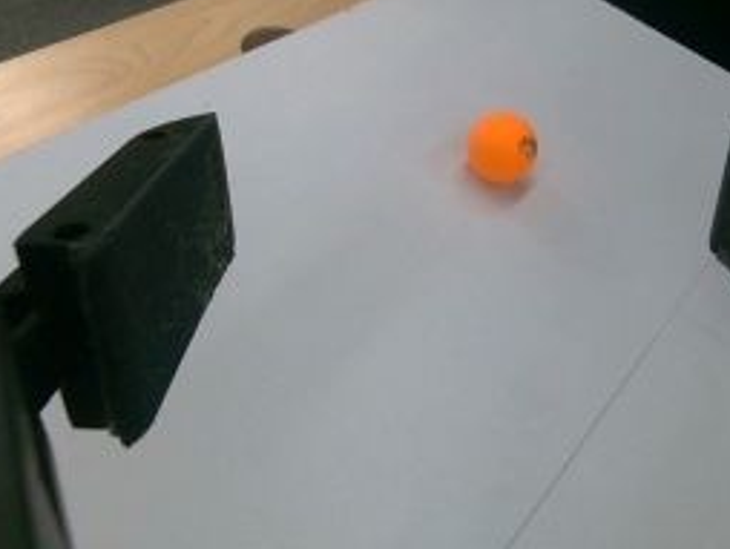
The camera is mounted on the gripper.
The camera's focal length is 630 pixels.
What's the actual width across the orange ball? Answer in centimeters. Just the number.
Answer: 3.6
